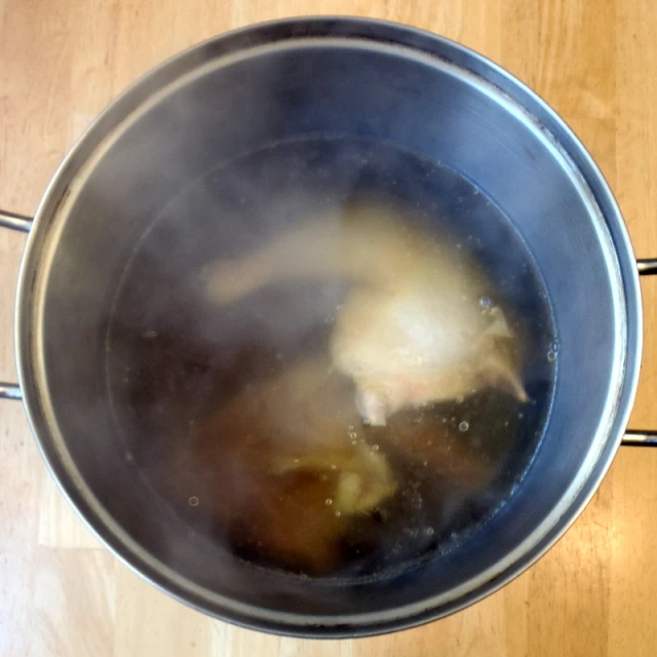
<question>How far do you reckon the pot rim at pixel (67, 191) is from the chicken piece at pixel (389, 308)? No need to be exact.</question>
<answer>approximately 179 millimetres</answer>
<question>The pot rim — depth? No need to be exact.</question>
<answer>approximately 428 millimetres</answer>
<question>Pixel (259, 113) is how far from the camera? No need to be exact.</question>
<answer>approximately 492 millimetres</answer>
